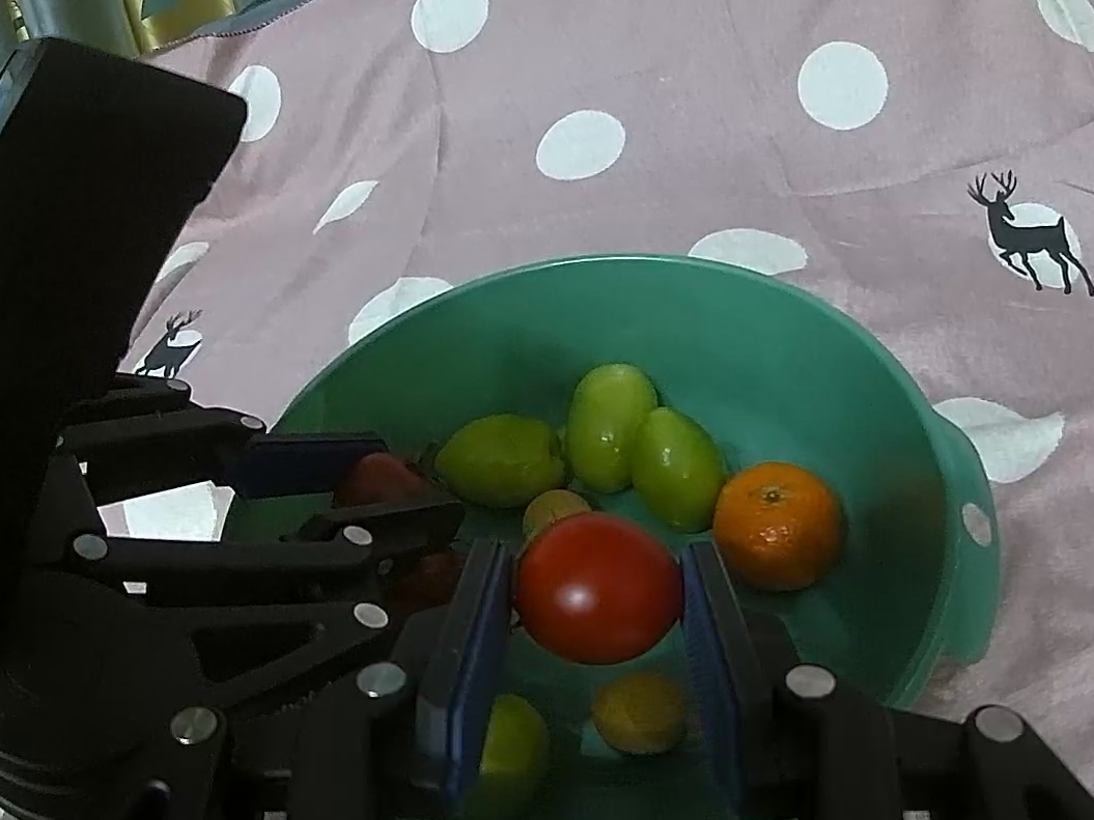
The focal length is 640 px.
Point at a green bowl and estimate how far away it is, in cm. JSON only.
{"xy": [783, 380], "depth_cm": 21.7}
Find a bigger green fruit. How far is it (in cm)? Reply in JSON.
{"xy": [616, 394], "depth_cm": 24.0}
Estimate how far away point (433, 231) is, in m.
0.422
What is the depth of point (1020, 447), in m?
0.216
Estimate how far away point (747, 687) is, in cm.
7.7
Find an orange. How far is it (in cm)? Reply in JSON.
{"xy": [778, 526], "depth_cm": 18.8}
